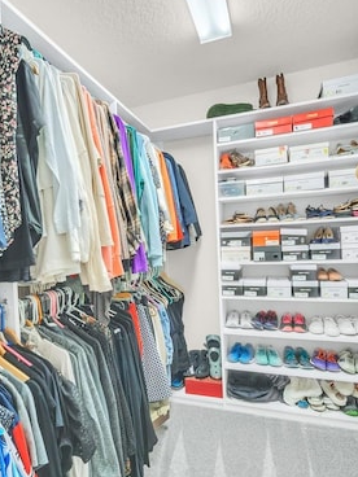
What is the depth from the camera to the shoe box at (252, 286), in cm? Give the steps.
Edge pixels: (242, 287), (266, 287)
Real size across the view ~ 18.5 cm
Size in pixels = 266 - 242 = 24 px
Focal length ~ 330 px
Depth = focal length * real size / size in pixels = 330 * 18.5 / 24 = 254.4 cm
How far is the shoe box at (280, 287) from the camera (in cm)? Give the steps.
Edge pixels: (266, 287), (291, 287)
Real size across the view ~ 18.6 cm
Size in pixels = 291 - 266 = 25 px
Depth = focal length * real size / size in pixels = 330 * 18.6 / 25 = 245.5 cm
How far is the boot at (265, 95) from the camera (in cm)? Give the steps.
Edge pixels: (260, 77), (265, 108)
Real size across the view ~ 23.7 cm
Size in pixels = sqrt((265 - 260)**2 + (108 - 77)**2) = 31 px
Depth = focal length * real size / size in pixels = 330 * 23.7 / 31 = 252.3 cm
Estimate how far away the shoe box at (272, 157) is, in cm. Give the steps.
Edge pixels: (253, 158), (287, 154)
Real size across the view ~ 25.1 cm
Size in pixels = sqrt((287 - 253)**2 + (158 - 154)**2) = 34 px
Depth = focal length * real size / size in pixels = 330 * 25.1 / 34 = 243.6 cm
